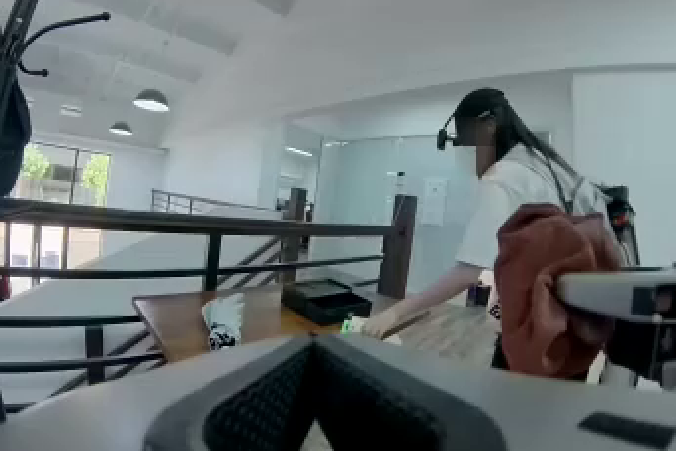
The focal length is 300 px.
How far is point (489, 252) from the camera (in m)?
0.736
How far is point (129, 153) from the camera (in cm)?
568.3
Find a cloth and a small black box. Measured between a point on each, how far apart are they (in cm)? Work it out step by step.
Cloth: at (542, 242), depth ≈ 20.4 cm
Small black box: at (323, 301), depth ≈ 105.2 cm
Gap across the image ≈ 40.6 cm
Depth gap = 105.2 - 20.4 = 84.8 cm
Straight-line distance = √(gap across the image² + depth gap²) = √(40.6² + 84.8²) = 94.0 cm
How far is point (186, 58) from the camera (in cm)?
489.7
